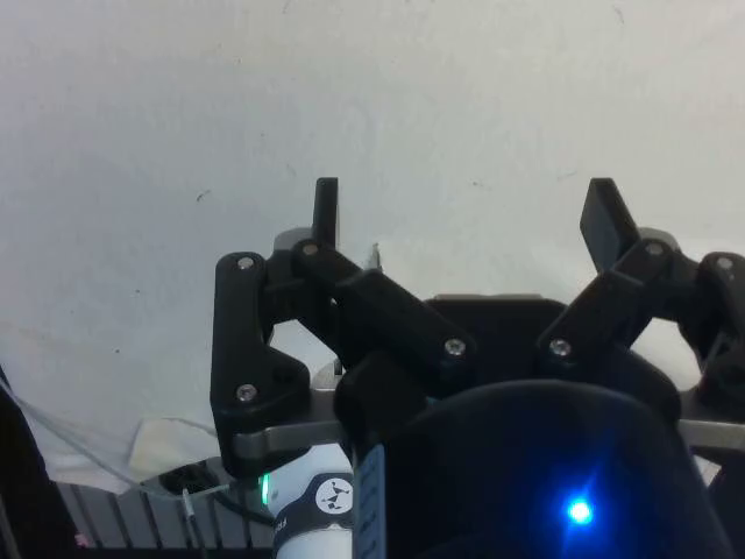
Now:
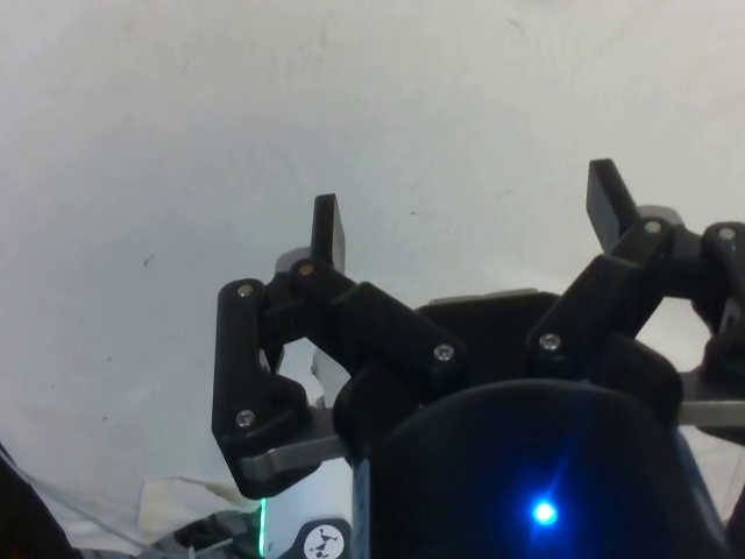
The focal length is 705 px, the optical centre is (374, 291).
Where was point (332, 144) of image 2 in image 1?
[414, 105]
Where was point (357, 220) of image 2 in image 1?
[420, 184]
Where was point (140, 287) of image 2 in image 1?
[187, 222]
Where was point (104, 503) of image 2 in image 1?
[96, 438]
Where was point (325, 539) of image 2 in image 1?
[337, 492]
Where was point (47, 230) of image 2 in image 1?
[105, 150]
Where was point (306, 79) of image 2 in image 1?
[405, 35]
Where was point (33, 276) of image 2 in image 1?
[78, 197]
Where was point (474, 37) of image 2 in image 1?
[576, 19]
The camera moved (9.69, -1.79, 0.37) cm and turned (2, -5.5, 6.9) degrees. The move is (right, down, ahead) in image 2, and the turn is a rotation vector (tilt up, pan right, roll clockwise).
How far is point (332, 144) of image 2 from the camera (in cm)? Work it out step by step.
Match in image 1: (414, 105)
Lens distortion: small
Without the rotation = (414, 105) rotated by (-2, 5.5, -6.9) degrees = (460, 122)
Shift in x = 460 − 332 = 128 px
Pixels from centre = 460 − 374 = 86 px
Depth = (focal length × move right − pixels from centre × move ahead) ÷ shift = (705 × 9.69 − 86 × 0.37) ÷ 128 = (6831.45 − 31.82) ÷ 128 = 6799.63 ÷ 128 = 53.1 cm
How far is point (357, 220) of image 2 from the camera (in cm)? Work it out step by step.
Match in image 1: (420, 184)
Lens distortion: small
Without the rotation = (420, 184) rotated by (-2, 5.5, -6.9) degrees = (476, 199)
Shift in x = 476 − 357 = 119 px
Pixels from centre = 476 − 374 = 102 px
Depth = (focal length × move right − pixels from centre × move ahead) ÷ shift = (705 × 9.69 − 102 × 0.37) ÷ 119 = (6831.45 − 37.74) ÷ 119 = 6793.71 ÷ 119 = 57.1 cm
